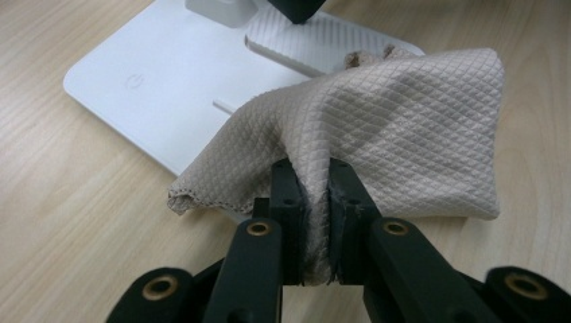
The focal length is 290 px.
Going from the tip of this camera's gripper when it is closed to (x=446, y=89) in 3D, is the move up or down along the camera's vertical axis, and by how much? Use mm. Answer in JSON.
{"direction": "up", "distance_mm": 29}

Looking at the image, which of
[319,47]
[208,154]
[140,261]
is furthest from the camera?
[319,47]

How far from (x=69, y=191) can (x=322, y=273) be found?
133mm

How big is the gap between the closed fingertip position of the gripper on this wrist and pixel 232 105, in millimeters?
57

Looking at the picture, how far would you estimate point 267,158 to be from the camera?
0.318 ft

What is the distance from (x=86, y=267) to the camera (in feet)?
0.406

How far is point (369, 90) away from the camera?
0.272 ft

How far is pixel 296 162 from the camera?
0.081 meters

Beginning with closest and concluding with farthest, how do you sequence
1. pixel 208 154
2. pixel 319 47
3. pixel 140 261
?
pixel 208 154, pixel 140 261, pixel 319 47

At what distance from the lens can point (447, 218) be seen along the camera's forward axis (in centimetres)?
12.3

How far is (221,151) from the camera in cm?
10.0

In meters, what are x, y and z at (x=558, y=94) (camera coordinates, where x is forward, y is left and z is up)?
(0.150, -0.141, 0.035)

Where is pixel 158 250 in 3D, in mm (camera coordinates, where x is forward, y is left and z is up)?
(125, 54, -38)

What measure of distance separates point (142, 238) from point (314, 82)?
3.96 inches

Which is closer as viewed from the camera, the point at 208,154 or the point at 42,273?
the point at 208,154

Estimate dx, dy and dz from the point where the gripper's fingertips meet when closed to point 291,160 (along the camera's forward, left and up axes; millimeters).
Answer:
(-30, 8, 8)

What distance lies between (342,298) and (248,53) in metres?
0.127

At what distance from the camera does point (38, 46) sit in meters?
0.200

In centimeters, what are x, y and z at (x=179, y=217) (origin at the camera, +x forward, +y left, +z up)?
(13.2, 4.7, -2.5)

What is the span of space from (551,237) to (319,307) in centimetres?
9.7

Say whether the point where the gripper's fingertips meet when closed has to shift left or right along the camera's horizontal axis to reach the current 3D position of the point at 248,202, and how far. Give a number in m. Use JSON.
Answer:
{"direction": "left", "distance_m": 0.023}

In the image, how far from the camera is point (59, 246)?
0.129m

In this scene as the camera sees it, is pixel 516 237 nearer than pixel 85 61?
Yes

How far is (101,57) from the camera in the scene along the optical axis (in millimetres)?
167

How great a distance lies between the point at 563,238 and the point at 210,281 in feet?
0.452

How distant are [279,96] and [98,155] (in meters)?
0.113
